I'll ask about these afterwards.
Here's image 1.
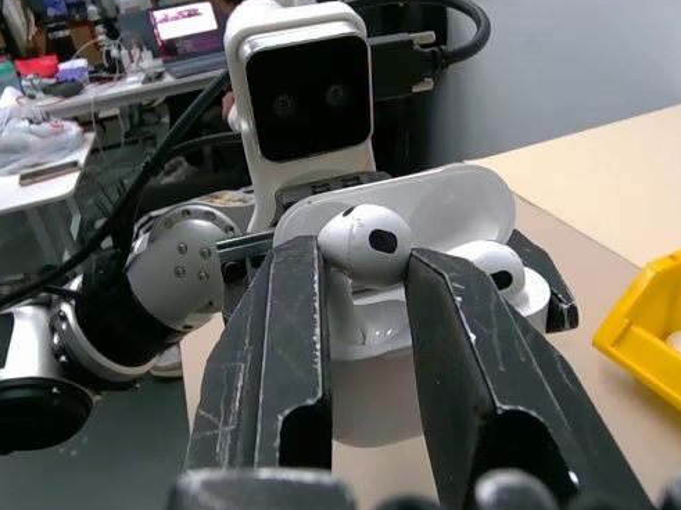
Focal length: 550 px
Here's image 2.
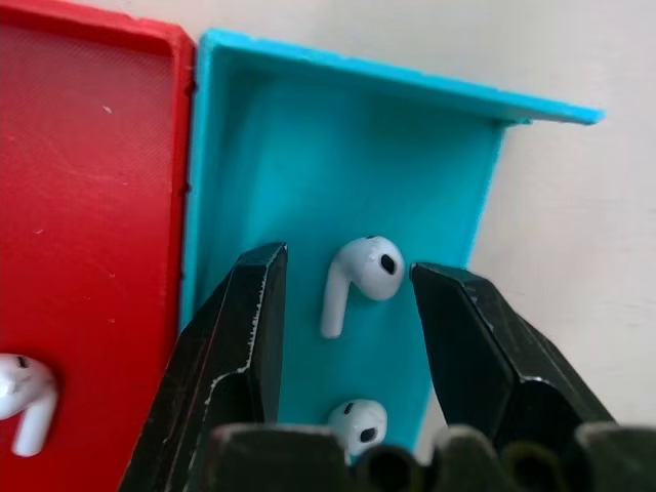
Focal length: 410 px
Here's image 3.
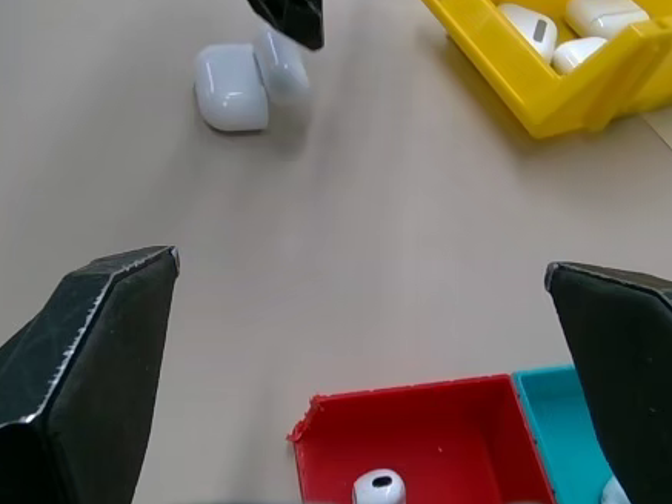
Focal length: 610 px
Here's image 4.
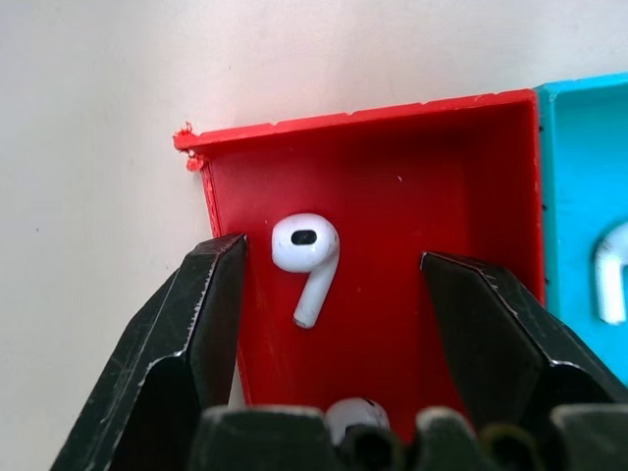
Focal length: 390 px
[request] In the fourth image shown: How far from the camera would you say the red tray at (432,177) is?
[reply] 0.101 metres
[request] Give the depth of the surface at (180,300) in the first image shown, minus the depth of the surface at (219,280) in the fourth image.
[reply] 0.191 metres
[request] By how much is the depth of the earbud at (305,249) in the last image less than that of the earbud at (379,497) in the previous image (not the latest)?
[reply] 0.093 metres
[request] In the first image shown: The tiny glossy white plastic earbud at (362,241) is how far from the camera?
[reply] 0.096 metres
